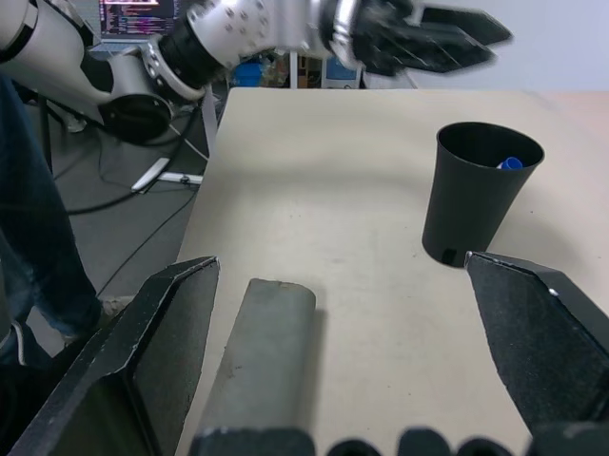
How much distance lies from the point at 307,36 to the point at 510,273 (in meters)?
0.288

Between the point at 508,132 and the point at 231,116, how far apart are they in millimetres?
397

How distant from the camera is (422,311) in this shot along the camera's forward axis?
294mm

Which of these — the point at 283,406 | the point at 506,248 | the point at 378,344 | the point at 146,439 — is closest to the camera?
the point at 146,439

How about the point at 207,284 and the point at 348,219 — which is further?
the point at 348,219

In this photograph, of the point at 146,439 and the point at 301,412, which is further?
the point at 301,412

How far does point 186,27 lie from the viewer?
32.5cm

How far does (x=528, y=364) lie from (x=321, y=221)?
0.305 meters

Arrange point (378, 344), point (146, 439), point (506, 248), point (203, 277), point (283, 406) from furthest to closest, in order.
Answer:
point (506, 248)
point (378, 344)
point (283, 406)
point (203, 277)
point (146, 439)

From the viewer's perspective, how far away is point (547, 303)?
2.79 inches

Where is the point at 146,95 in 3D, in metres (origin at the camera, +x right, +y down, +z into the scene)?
(-0.143, -0.125, 0.348)

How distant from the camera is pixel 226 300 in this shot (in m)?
0.294

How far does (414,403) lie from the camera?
0.778ft

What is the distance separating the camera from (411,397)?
24.0 centimetres

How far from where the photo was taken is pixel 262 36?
32.1 cm

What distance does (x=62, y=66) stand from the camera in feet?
1.018

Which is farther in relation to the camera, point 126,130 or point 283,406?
point 126,130

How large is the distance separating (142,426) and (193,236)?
0.310 metres

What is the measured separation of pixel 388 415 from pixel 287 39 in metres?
0.295

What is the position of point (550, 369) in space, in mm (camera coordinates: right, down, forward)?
(46, 25, 70)

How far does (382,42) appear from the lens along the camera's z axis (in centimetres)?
28.0

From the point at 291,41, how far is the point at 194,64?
9.1cm

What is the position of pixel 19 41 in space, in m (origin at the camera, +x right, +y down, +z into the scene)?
(-0.210, -0.142, 0.281)
